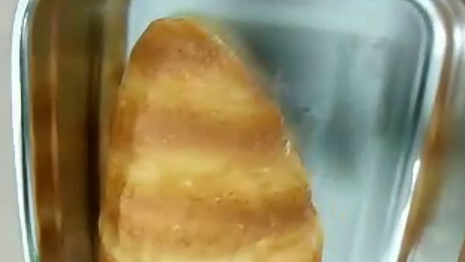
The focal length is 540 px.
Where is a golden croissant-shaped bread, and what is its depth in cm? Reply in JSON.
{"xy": [210, 225], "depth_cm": 14.0}
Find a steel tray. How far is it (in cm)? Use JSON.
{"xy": [405, 56], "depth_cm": 16.5}
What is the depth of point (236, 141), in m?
0.14
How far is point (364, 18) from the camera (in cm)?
16.0
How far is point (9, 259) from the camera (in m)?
0.19
